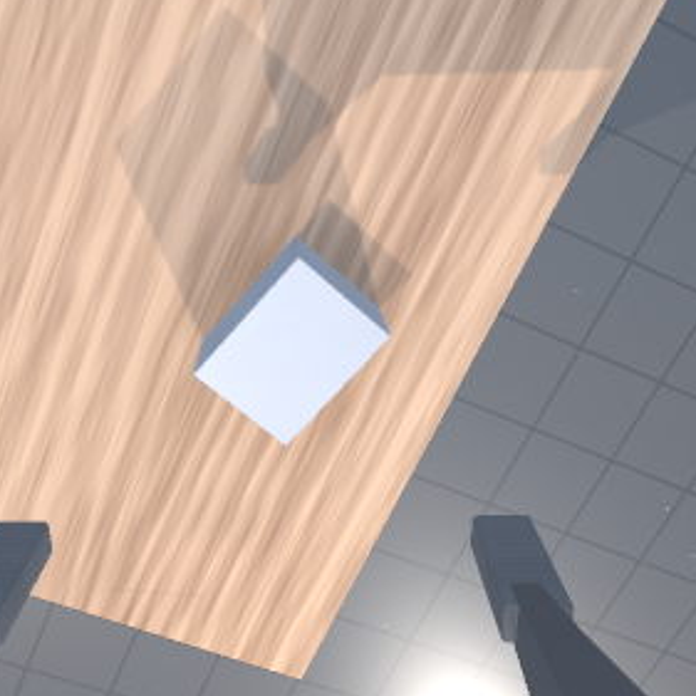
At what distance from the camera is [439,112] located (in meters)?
0.237

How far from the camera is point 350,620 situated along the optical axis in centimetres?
30.1

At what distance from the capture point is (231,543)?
0.930 feet

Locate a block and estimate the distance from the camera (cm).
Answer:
(291, 343), 22.6 cm

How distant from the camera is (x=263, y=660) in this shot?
0.303 meters

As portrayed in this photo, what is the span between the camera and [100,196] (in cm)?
23.6

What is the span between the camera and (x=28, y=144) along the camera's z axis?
9.02 inches

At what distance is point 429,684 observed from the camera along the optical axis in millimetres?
315
